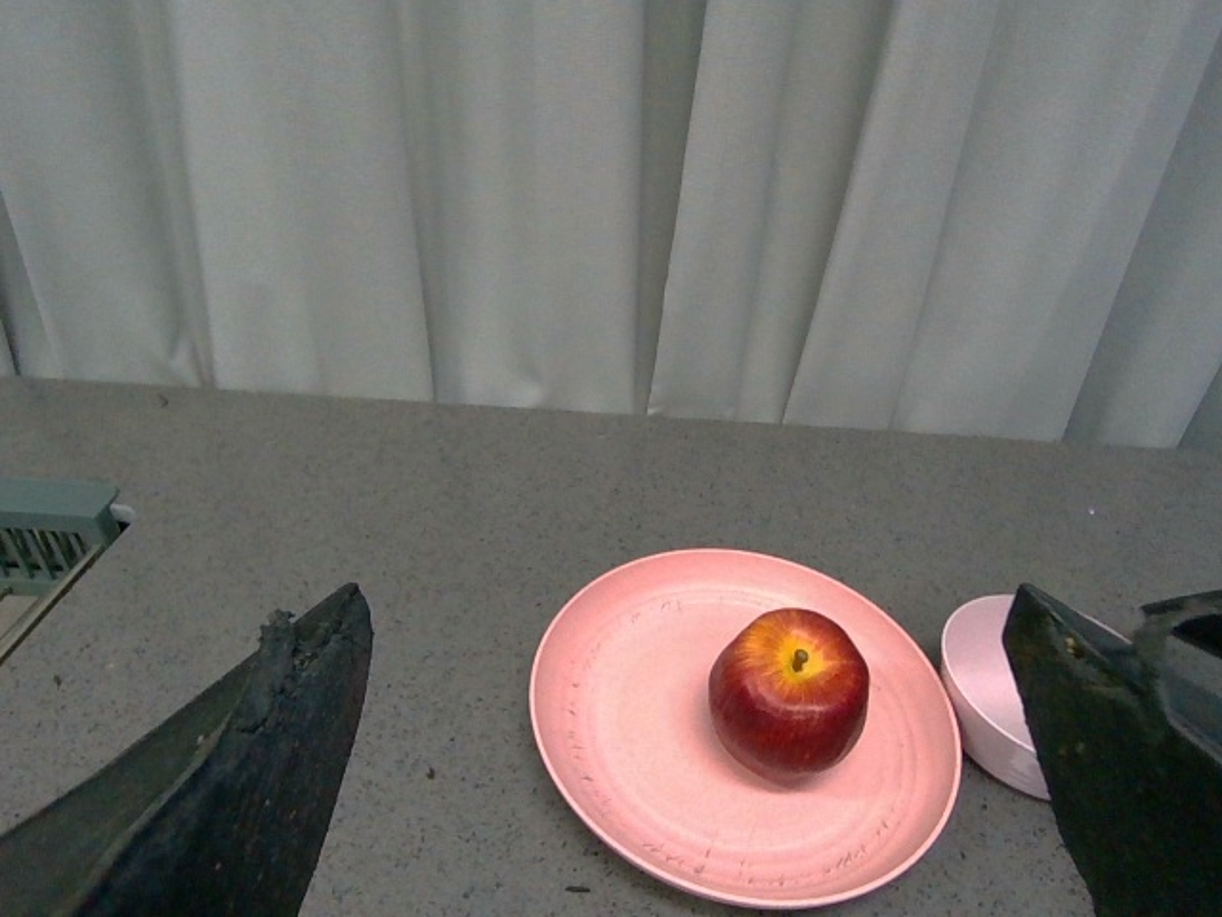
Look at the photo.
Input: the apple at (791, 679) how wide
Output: 3.2 in.
